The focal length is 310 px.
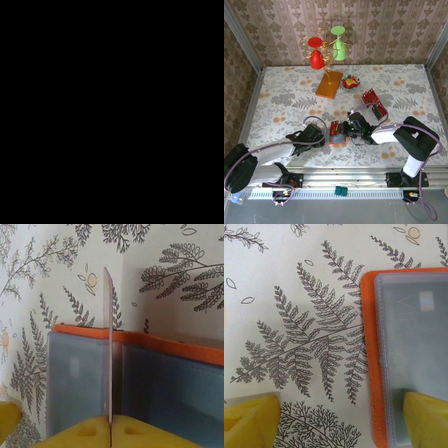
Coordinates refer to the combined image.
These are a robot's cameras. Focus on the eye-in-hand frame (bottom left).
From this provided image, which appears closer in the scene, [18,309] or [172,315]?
[172,315]

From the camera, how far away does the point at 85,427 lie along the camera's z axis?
8.4cm

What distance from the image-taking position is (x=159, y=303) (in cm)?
12.7

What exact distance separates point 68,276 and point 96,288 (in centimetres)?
2.7

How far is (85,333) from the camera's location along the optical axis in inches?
6.37

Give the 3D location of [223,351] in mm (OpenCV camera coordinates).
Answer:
(36, 5, 100)

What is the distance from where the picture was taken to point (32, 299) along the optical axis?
0.213 metres

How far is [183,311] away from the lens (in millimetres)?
118

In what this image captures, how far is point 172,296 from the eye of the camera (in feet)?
0.398

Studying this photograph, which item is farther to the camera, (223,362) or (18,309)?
(18,309)

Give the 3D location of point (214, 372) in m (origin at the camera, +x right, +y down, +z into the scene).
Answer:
(0.033, 0.011, 0.100)

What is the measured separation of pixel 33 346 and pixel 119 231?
0.109 meters

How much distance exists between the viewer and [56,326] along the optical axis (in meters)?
0.187

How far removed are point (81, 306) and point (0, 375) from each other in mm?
136

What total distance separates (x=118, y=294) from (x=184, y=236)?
43 millimetres

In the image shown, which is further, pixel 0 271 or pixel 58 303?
pixel 0 271

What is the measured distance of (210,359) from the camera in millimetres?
104
